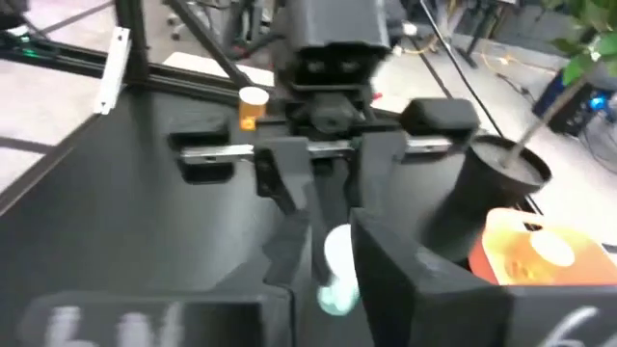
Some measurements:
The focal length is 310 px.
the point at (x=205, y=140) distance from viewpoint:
19 cm.
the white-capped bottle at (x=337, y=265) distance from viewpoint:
14 cm.
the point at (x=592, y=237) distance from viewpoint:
38 cm.
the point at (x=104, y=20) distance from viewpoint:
269 cm.
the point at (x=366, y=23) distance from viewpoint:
15 cm.
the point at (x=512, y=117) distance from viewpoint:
285 cm.
